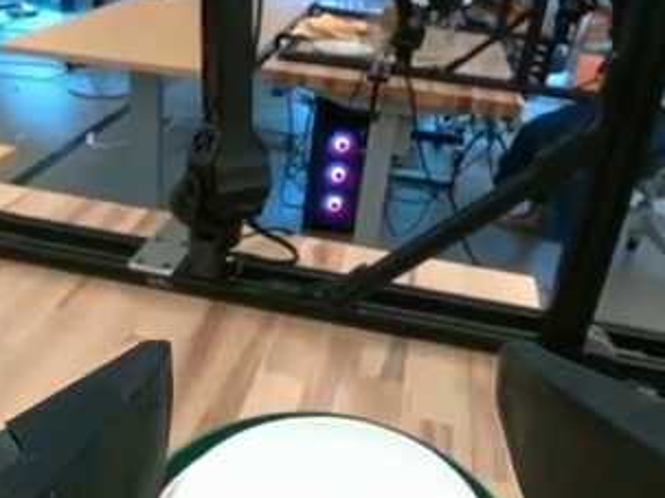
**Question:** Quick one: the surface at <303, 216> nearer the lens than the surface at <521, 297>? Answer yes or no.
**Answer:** no

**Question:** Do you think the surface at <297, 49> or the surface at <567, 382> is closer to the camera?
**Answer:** The surface at <297, 49> and the surface at <567, 382> differ in depth, and the closer of them is the surface at <567, 382>.

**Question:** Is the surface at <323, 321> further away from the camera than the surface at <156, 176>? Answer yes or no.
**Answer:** no

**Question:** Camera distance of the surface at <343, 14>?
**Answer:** From where the picture was taken, the surface at <343, 14> is about 9.2 ft away.

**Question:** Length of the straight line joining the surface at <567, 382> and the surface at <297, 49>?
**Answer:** The distance from the surface at <567, 382> to the surface at <297, 49> is 7.6 ft.

